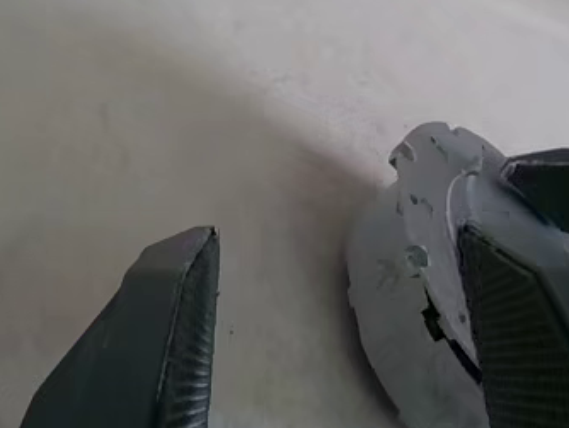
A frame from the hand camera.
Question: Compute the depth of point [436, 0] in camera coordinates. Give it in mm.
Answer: 356 mm.

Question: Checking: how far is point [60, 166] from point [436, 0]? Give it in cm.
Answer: 26.6 cm.

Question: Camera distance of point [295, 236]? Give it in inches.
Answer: 7.4 in.

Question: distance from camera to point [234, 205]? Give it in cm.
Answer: 17.8 cm.

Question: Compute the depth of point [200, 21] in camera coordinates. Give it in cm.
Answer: 21.3 cm.

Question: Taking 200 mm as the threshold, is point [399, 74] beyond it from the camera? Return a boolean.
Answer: True

